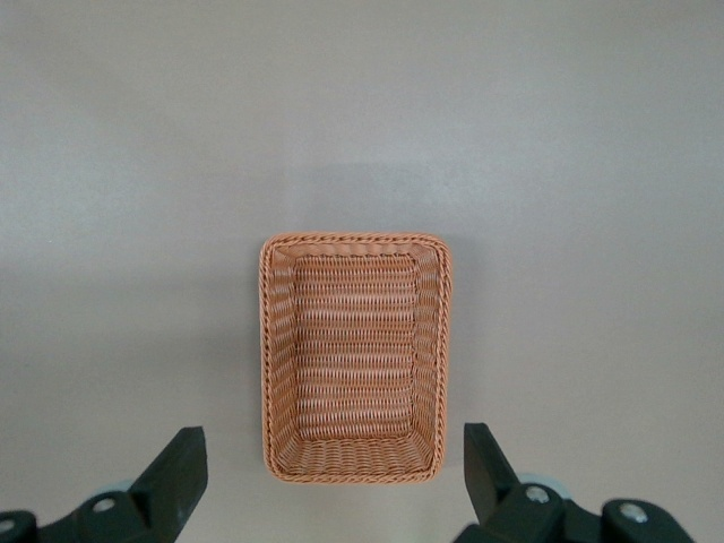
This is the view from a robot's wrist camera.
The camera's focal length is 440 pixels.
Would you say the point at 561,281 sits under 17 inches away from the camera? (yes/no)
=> no
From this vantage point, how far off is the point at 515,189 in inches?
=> 23.7 inches
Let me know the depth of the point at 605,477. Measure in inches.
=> 25.5 inches
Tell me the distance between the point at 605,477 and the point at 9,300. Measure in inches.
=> 35.9 inches
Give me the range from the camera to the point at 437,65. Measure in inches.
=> 22.9 inches
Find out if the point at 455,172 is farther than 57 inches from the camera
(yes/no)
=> no
